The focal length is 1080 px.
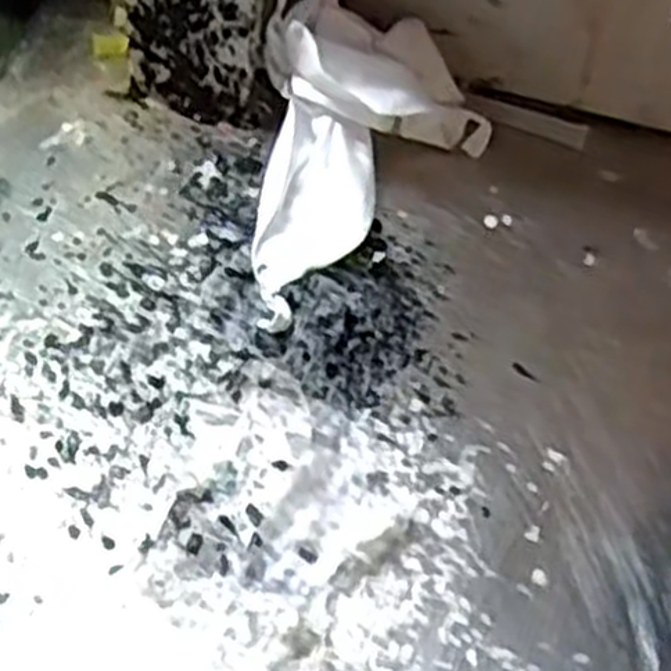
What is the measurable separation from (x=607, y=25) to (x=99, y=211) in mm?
161

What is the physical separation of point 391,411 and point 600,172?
0.114 metres

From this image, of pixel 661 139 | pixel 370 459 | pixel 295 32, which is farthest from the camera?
pixel 661 139

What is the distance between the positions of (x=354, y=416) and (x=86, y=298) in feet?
0.257

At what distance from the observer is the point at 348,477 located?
258 millimetres

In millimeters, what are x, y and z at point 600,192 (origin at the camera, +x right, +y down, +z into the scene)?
(82, -44, 329)

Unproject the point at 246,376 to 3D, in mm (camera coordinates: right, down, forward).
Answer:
(-21, 10, 260)

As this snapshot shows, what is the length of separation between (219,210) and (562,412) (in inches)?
4.41

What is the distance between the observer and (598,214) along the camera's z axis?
0.322m

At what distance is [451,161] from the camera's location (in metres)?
0.331

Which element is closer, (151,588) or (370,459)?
(151,588)

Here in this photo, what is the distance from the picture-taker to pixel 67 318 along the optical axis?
28.3 centimetres

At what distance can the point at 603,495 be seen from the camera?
269mm

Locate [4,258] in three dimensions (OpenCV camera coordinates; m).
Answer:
(-0.089, -0.021, 0.293)

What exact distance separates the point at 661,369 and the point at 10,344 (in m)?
0.172

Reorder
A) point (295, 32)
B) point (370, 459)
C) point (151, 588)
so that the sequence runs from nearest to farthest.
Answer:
point (151, 588) < point (370, 459) < point (295, 32)

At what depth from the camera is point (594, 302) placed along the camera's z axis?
302 millimetres

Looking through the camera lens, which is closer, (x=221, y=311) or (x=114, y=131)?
(x=221, y=311)

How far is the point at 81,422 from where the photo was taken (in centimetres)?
26.6

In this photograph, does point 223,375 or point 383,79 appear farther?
point 383,79

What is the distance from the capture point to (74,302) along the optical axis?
0.942 ft

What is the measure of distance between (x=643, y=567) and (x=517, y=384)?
5.5cm

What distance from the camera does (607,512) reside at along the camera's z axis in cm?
26.6
